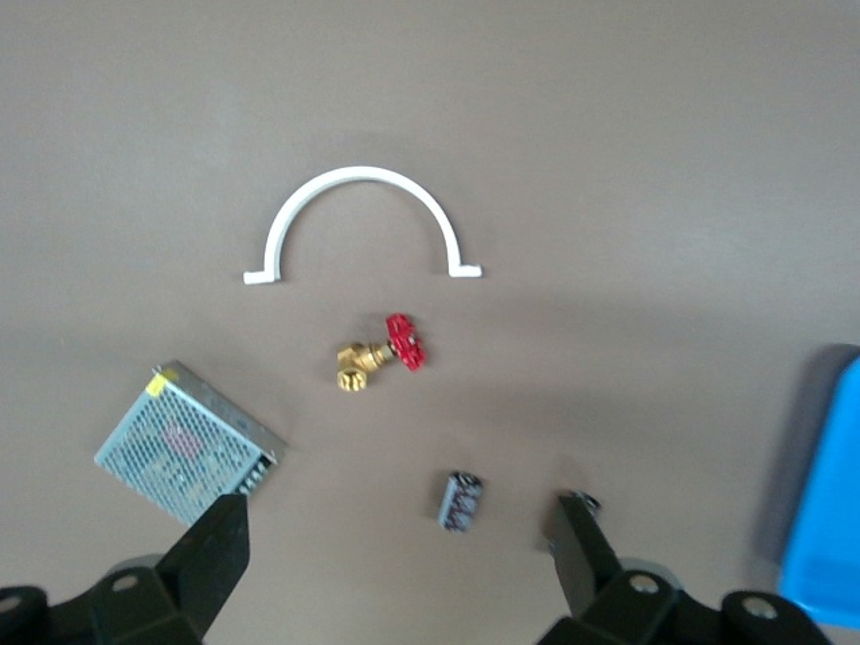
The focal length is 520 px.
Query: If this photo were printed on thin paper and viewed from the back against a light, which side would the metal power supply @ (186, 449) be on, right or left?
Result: right
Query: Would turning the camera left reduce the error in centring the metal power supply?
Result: yes
